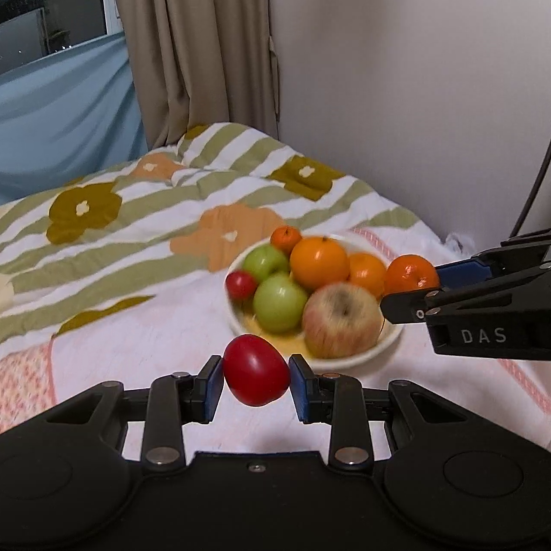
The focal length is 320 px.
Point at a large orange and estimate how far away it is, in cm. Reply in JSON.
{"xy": [318, 260], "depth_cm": 30.4}
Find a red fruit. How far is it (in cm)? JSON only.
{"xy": [257, 373], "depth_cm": 13.7}
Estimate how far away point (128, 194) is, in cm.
82.2
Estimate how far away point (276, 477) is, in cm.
5.7
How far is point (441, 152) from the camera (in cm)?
78.3
